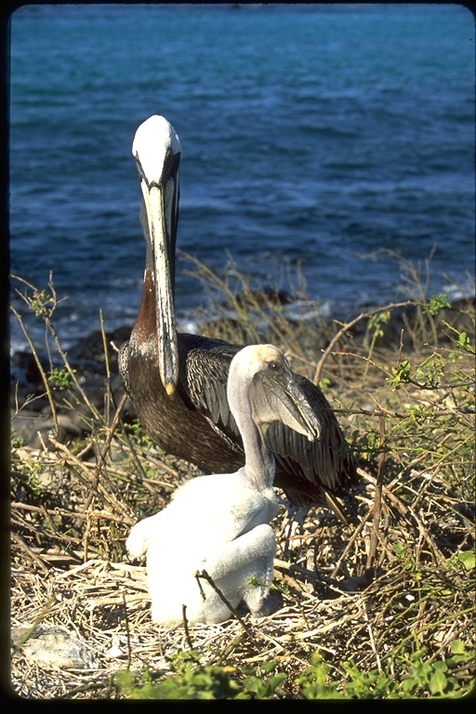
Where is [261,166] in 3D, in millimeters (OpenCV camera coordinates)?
(537, -4305, 22719)

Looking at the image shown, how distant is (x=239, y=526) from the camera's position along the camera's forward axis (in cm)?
407

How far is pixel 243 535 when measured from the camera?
4.09 meters

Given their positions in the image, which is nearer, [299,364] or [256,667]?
[256,667]

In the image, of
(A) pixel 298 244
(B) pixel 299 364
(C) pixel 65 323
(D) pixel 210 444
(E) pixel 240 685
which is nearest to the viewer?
(E) pixel 240 685

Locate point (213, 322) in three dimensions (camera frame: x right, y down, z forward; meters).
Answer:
(-0.25, -0.35, 10.13)

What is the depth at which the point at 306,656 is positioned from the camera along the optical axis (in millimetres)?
3805

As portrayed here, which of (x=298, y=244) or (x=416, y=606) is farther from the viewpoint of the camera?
(x=298, y=244)

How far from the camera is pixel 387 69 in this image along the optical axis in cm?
4175

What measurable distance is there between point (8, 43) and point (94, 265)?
39.0ft

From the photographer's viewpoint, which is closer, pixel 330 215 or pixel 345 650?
pixel 345 650

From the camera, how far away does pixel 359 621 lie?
4.00m

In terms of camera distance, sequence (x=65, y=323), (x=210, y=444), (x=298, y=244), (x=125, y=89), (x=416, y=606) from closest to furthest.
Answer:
(x=416, y=606) < (x=210, y=444) < (x=65, y=323) < (x=298, y=244) < (x=125, y=89)

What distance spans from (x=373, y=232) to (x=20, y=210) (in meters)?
6.41

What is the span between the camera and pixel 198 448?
4.95m

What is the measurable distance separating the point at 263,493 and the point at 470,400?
0.98m

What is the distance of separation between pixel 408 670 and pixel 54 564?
1.95 meters

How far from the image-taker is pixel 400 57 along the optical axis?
47656 millimetres

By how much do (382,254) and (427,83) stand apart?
896 inches

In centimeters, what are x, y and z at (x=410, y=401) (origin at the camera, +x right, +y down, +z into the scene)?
(115, 30, 671)

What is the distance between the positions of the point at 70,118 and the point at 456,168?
11585mm

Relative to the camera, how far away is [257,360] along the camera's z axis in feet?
13.7

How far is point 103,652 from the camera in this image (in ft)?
13.2
